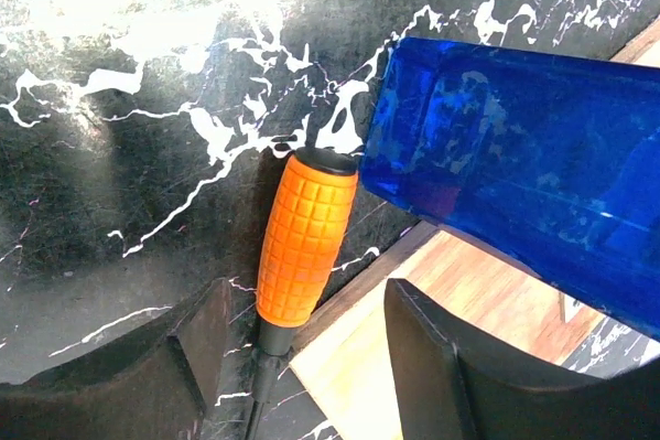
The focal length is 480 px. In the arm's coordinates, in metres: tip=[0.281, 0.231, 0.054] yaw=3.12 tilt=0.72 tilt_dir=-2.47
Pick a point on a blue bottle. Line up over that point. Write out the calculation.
Blue bottle: at (592, 164)
Going straight down, the gripper lands at: (276, 261)
Gap right in the picture: about 0.053 m
Gap up in the picture: about 0.043 m
Picture right, in the arm's axes = (cos(yaw), sin(yaw)) = (cos(3.12), sin(3.12)) = (-1.000, 0.022)
Picture up, in the arm's axes = (-sin(yaw), cos(yaw)) = (-0.022, -1.000)
Move = gap right * picture right + gap up * picture up = 0.053 * (-1.000, 0.022) + 0.043 * (-0.022, -1.000) = (-0.054, -0.042) m
Goal = tip + move = (0.281, 0.231) + (-0.054, -0.042) = (0.227, 0.189) m
Distance to move = sqrt((-0.054)^2 + (-0.042)^2) = 0.068 m
Lined up before moving (within 0.02 m)? 0.068 >= 0.02, so no
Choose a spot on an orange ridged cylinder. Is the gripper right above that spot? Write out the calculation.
Orange ridged cylinder: at (306, 227)
Going straight down, the gripper lands at: (276, 261)
Gap right in the picture: about 0.009 m
Gap up in the picture: about 0.013 m
Picture right, in the arm's axes = (cos(yaw), sin(yaw)) = (cos(3.12), sin(3.12)) = (-1.000, 0.022)
Picture up, in the arm's axes = (-sin(yaw), cos(yaw)) = (-0.022, -1.000)
Move = gap right * picture right + gap up * picture up = 0.009 * (-1.000, 0.022) + 0.013 * (-0.022, -1.000) = (-0.009, -0.013) m
Goal = tip + move = (0.281, 0.231) + (-0.009, -0.013) = (0.272, 0.218) m
Distance to move = sqrt((-0.009)^2 + (-0.013)^2) = 0.016 m
Lined up (within 0.02 m)? 0.016 < 0.02, so yes
